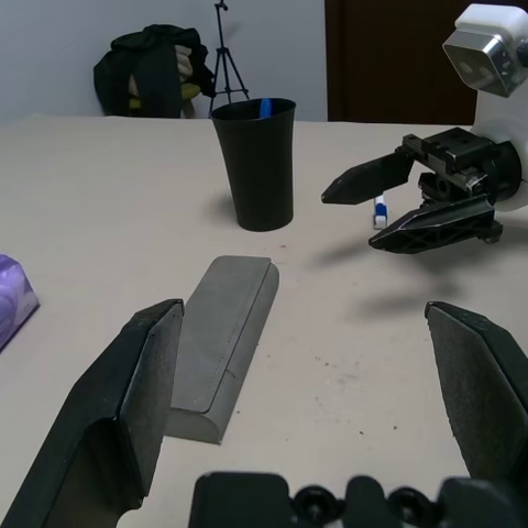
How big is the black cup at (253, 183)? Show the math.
Actual size ≈ 13.1 cm
Edge pixels: (253, 100), (253, 230)
Size in the image = 230 − 100 = 130 px
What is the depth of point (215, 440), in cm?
23.3
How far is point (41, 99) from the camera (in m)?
1.566
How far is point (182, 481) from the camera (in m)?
0.218
